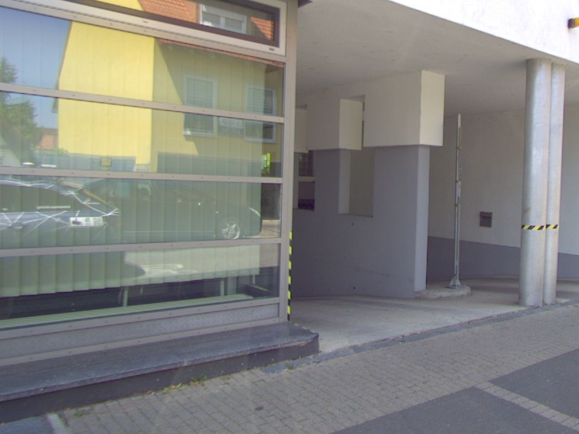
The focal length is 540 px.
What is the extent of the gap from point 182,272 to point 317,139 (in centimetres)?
538

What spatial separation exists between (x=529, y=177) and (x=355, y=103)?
3.62m

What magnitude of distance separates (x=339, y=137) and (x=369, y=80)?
1.13 meters

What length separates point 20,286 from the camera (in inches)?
163

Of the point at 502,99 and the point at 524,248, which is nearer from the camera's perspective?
the point at 524,248

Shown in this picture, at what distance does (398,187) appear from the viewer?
318 inches

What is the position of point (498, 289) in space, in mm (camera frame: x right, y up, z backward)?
(3206, -1071, -8058)

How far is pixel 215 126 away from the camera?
15.9ft

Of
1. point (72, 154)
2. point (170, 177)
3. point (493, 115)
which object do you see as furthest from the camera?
point (493, 115)

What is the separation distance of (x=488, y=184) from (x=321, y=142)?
13.5 feet

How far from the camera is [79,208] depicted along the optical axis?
419 centimetres

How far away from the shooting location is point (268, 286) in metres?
11.4

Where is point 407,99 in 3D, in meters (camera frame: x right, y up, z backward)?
(1.72, 1.64, -7.70)

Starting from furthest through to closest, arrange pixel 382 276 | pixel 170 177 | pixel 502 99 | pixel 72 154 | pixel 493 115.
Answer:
pixel 493 115 → pixel 502 99 → pixel 382 276 → pixel 170 177 → pixel 72 154

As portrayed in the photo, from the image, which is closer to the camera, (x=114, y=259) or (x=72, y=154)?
(x=72, y=154)

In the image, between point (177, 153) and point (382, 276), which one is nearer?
point (177, 153)

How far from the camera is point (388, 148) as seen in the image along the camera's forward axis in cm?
824

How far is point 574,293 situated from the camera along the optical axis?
7294 mm

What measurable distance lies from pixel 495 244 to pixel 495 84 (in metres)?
4.00

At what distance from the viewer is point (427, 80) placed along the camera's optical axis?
7505 mm

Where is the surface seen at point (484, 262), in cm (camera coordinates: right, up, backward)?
(423, -95, -1136)

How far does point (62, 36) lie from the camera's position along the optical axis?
4153 mm

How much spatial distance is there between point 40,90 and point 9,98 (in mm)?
257
